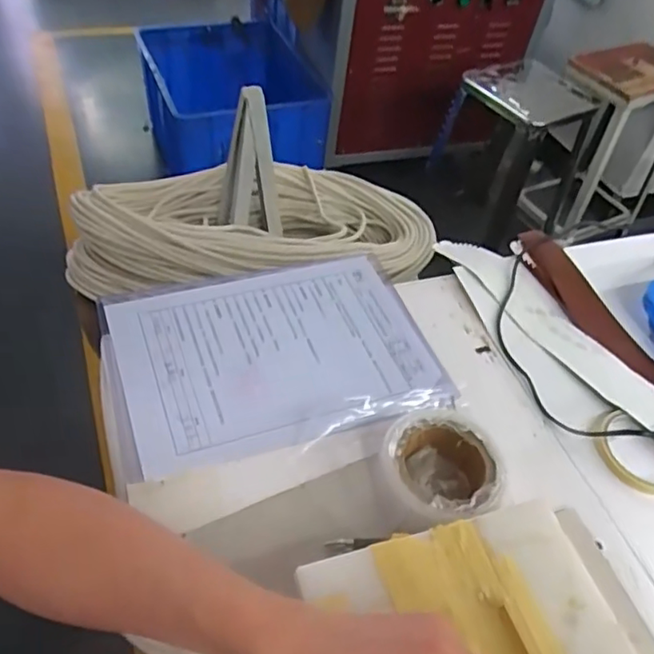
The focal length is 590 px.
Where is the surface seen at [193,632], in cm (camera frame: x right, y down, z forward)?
(-7.6, 17.4, 33.9)

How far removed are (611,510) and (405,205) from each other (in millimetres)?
675

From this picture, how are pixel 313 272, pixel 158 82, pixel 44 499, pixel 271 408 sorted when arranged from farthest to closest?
pixel 158 82 → pixel 313 272 → pixel 271 408 → pixel 44 499

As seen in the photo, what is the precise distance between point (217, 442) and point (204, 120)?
115.6 cm

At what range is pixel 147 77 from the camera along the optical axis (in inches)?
60.78

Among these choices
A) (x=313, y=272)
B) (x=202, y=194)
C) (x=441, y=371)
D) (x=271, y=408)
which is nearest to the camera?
(x=271, y=408)

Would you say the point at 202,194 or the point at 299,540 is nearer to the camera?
the point at 299,540

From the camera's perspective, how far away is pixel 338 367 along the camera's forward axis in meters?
0.581

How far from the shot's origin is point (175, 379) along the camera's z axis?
21.82 inches

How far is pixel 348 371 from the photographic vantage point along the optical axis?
0.577 m

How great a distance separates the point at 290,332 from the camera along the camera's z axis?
0.601 meters

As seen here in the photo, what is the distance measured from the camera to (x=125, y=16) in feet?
7.594

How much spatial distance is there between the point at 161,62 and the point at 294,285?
1.207 meters

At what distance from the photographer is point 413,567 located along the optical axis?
1.327ft

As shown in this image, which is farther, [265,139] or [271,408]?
[265,139]

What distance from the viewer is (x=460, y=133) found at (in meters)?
1.631

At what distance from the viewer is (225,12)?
205.7 centimetres

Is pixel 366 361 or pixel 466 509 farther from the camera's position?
pixel 366 361

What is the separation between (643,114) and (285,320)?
1.430 meters

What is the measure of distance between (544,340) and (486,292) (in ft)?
0.269

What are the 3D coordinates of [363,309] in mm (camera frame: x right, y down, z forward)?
(39, -19, 640)

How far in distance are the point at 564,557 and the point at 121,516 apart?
302 millimetres

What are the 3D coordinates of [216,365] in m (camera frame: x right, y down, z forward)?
(-0.104, 0.036, 0.559)
